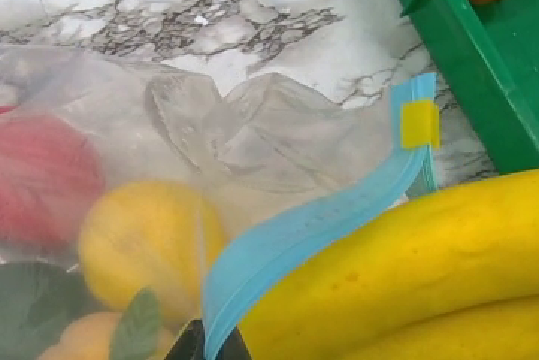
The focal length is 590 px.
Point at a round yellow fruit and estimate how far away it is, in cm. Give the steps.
Pixel: (154, 236)
Opposite edges: (126, 306), (174, 182)
Span in pixels = sqrt((174 - 126)**2 + (306 - 182)**2) = 133 px
Actual span ~ 6.8 cm
Distance = focal length * actual span / span in pixels = 590 * 6.8 / 133 = 30.2 cm
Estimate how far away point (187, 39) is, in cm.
36.7
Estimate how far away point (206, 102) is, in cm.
35.3
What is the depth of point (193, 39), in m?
0.368
